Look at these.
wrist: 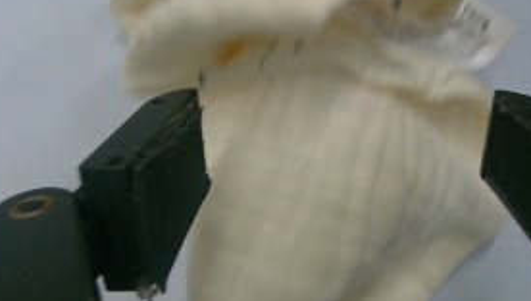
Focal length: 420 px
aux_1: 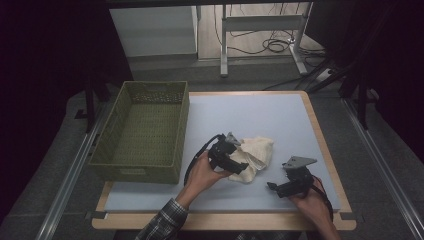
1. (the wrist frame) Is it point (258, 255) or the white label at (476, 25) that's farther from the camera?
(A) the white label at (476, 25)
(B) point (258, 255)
A
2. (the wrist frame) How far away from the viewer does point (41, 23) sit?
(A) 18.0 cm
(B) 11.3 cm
A
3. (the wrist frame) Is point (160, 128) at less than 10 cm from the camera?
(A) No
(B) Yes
B
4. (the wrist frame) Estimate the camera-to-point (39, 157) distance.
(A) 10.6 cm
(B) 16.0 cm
B
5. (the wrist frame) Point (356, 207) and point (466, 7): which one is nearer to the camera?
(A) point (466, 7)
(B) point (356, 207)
B
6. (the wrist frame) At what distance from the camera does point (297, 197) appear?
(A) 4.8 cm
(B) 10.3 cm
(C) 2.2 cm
B
